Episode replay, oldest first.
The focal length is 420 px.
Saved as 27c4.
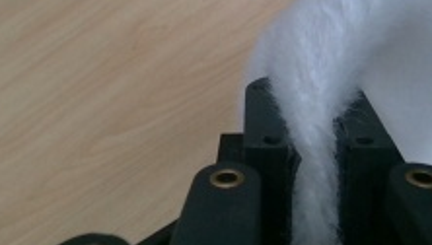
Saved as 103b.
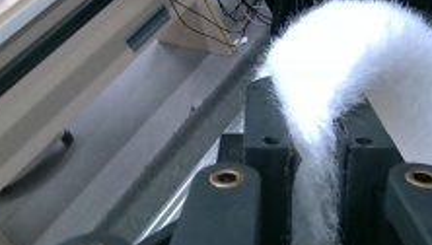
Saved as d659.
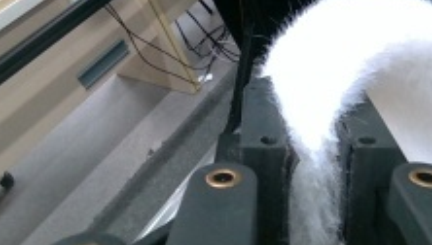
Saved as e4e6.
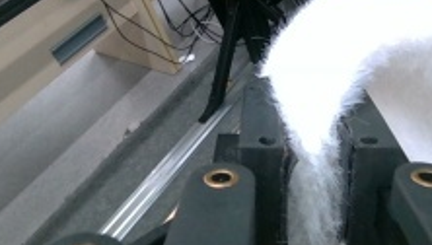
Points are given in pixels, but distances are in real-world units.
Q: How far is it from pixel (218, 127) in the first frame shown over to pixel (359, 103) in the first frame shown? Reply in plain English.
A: That's roughly 19.1 cm.
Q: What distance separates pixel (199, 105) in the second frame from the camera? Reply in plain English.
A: Approximately 175.0 cm.
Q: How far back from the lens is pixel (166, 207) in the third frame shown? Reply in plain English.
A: Roughly 141.2 cm from the viewpoint.
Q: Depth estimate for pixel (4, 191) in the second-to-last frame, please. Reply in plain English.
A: Pixel (4, 191) in the second-to-last frame sits about 179.4 cm away.
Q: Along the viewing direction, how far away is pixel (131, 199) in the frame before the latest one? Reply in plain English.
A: It's roughly 150.8 cm from the lens.
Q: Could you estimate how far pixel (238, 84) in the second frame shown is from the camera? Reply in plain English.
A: Roughly 173.3 cm from the viewpoint.
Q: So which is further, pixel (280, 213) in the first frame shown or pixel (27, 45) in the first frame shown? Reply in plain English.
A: It would be pixel (27, 45) in the first frame shown.
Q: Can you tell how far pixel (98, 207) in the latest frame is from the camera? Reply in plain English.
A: About 139.3 cm.
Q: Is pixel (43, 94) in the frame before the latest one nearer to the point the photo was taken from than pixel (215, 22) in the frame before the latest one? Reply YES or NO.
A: YES
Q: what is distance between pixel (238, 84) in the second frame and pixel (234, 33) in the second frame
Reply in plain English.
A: Approximately 36.3 cm.
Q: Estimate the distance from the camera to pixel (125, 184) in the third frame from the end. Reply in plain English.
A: Roughly 165.5 cm.
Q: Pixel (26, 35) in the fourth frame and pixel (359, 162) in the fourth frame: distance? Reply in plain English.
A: About 136.9 cm apart.
